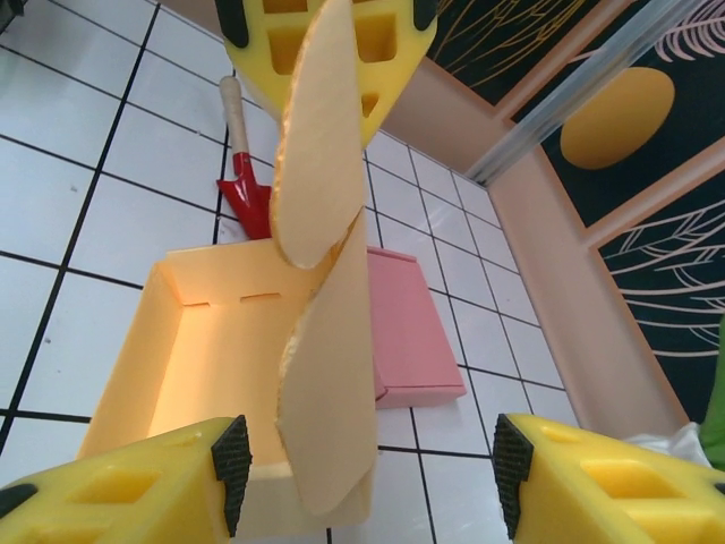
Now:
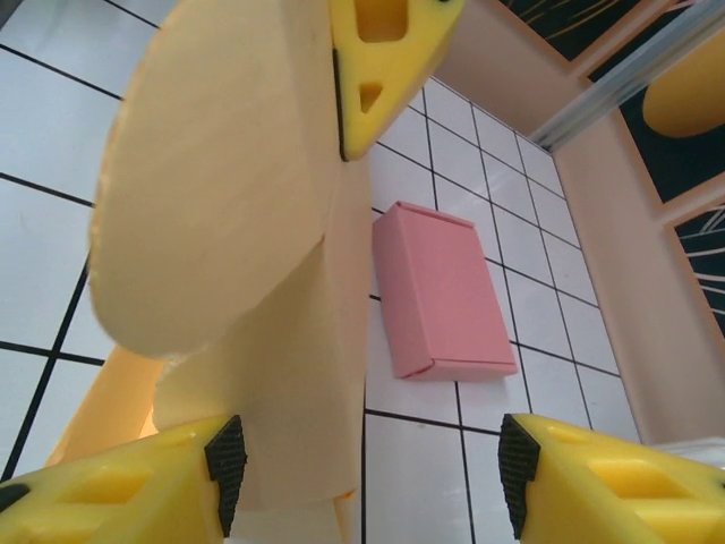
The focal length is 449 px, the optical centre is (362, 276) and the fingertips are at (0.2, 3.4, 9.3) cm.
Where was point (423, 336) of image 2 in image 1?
[376, 366]
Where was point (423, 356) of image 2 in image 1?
[379, 384]
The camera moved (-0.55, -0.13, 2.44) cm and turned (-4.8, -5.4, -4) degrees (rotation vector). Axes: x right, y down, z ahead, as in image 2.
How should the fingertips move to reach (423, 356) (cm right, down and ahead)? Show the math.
Match in image 1: (379, 384)
Lens distortion: small
Corrected for the turn = (379, 384) rotated by (4.8, 5.4, 4) degrees = (415, 348)
Shift in x = 415 − 423 = -8 px, too small to triangulate
Depth ≈ 34.3 cm
Right of the camera = (x − centre x) × depth / focal length = (423 − 362) × 34.3 / 449 = 4.7 cm
Down from the camera = (y − centre y) × depth / focal length = (356 − 276) × 34.3 / 449 = 6.1 cm
From the fingertips = (right, down, depth) − fingertips = (4.7, 6.1, 34.3) − (0.2, 3.4, 9.3) = (4.5, 2.7, 25.0) cm
Is that point where the fingertips would close? no
